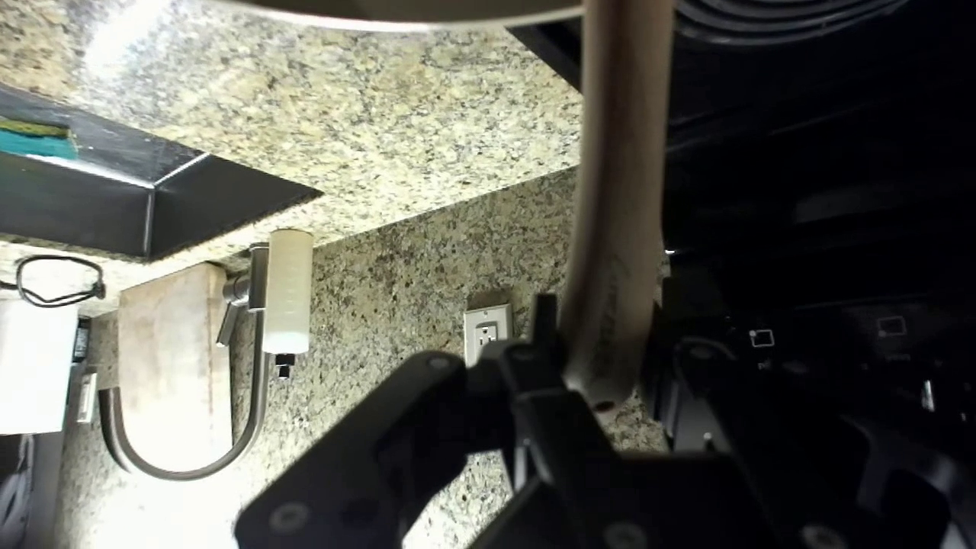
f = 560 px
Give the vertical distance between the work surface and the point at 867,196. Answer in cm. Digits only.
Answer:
13.9
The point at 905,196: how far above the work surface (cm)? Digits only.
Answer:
14.4
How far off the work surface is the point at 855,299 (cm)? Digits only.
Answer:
20.7
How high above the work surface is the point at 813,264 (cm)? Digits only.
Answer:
18.0
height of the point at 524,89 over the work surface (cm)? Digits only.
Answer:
0.0
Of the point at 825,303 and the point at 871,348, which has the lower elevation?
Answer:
point at 825,303
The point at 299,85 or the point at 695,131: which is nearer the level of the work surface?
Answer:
point at 299,85
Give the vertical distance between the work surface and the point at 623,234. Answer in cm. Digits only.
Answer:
22.9
